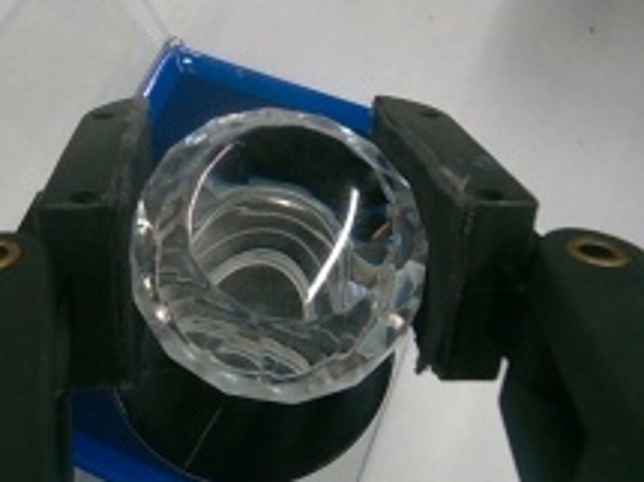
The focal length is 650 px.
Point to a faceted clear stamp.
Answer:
[277, 270]

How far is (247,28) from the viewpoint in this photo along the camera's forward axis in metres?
0.241

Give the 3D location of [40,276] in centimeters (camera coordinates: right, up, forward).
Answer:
(-3.2, -0.4, 7.0)

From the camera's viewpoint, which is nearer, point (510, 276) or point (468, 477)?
point (510, 276)

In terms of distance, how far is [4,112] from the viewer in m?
0.219

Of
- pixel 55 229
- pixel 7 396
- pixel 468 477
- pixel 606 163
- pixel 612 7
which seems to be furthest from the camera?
pixel 612 7

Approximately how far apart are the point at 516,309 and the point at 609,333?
1.9 cm

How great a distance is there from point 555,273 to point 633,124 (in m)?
0.184

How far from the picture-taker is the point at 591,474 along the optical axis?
6.7cm

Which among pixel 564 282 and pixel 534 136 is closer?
pixel 564 282

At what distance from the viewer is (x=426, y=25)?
24.7 cm

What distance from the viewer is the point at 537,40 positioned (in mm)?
248

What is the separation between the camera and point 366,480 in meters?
0.186

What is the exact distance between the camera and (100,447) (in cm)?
16.8

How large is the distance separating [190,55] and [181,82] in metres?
0.010

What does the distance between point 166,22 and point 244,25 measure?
30 mm

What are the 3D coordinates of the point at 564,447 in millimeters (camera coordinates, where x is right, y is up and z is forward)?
(25, -22, 75)

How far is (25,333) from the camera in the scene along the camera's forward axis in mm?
62
